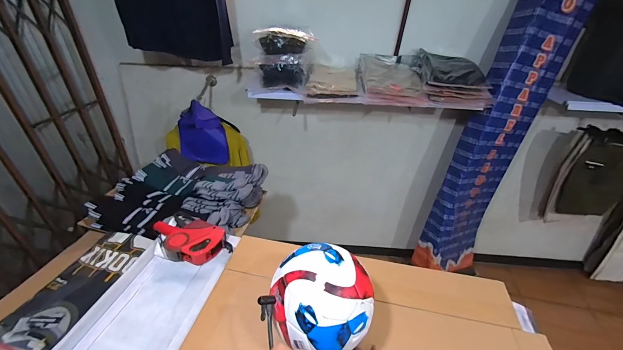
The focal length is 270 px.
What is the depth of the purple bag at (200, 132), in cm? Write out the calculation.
Endpoints: (198, 101), (198, 162)
Real span ≈ 32.5 cm
Span in the image = 162 - 101 = 61 px
Depth = focal length * real span / span in the image = 270 * 32.5 / 61 = 143.9 cm
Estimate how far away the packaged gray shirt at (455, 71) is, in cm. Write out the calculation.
Endpoints: (417, 65), (486, 79)
Real span ≈ 34.4 cm
Span in the image = sqrt((486 - 417)^2 + (79 - 65)^2) = 70 px
Depth = focal length * real span / span in the image = 270 * 34.4 / 70 = 132.7 cm
